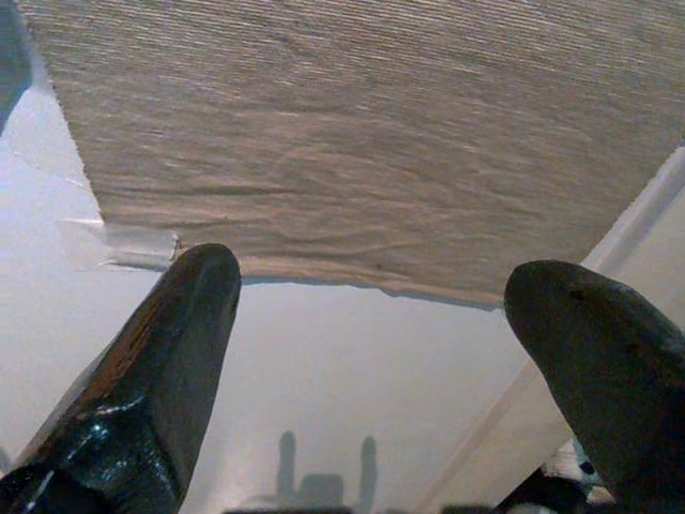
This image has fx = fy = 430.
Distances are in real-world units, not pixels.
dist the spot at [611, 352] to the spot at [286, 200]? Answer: 20.8 centimeters
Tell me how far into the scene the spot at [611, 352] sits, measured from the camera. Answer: 7.1 centimeters
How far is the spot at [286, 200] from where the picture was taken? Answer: 25.8 centimeters
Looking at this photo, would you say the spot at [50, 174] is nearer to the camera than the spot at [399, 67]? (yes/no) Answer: No
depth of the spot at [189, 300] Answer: 7.3 centimeters
